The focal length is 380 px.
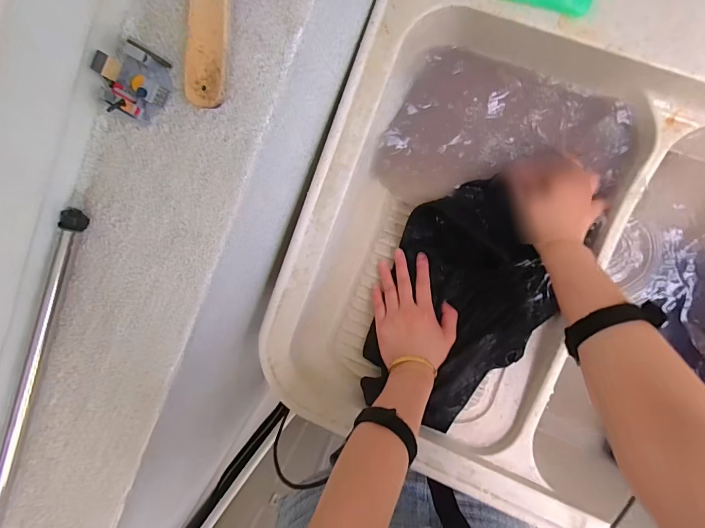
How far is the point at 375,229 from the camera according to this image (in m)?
0.529

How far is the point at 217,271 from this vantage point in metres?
0.350

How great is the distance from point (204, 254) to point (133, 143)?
0.378 ft

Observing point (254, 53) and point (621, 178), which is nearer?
point (254, 53)

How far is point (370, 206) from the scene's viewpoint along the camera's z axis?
1.746 feet

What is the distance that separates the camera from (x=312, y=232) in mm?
462

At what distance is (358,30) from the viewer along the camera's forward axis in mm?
418

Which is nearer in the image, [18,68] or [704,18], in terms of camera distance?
[18,68]

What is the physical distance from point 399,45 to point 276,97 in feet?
0.615

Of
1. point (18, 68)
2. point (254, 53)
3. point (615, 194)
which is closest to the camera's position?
point (18, 68)

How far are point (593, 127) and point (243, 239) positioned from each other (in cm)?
44.8

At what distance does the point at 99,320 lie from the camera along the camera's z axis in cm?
36.3

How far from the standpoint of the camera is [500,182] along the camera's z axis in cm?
47.5

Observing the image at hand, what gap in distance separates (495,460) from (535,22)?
50.6 centimetres

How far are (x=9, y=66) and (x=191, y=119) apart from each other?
0.383 feet

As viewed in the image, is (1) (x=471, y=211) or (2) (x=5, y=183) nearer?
(2) (x=5, y=183)

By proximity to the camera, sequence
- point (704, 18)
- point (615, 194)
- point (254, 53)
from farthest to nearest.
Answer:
1. point (615, 194)
2. point (704, 18)
3. point (254, 53)

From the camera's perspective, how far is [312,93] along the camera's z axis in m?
0.381

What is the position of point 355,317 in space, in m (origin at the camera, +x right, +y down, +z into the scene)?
(0.004, 0.073, 0.514)

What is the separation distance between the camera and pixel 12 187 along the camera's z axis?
0.279 metres

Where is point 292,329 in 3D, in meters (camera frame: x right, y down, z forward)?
(-0.077, 0.085, 0.483)

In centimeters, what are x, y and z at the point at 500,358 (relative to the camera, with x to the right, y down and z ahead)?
(19.0, 12.1, 48.2)

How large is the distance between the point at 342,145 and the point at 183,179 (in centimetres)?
18.7
